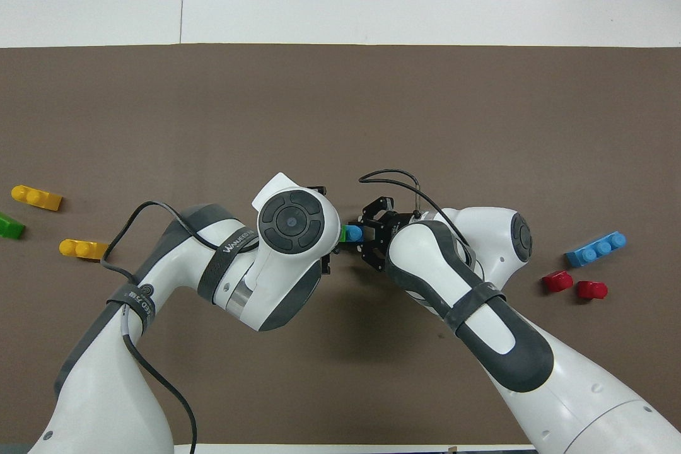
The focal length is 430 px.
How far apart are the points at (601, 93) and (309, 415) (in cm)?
86.8
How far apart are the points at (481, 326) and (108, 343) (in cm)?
35.6
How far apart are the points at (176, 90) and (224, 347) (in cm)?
52.9
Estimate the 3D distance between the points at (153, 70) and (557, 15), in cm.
85.1
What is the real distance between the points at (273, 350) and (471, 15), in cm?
80.0
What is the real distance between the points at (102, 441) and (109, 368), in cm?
6.2
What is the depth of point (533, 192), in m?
0.870
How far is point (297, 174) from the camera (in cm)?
87.7
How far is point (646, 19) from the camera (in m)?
0.915
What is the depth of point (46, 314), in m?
0.841
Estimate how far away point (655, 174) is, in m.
0.875
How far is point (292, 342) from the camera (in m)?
0.831
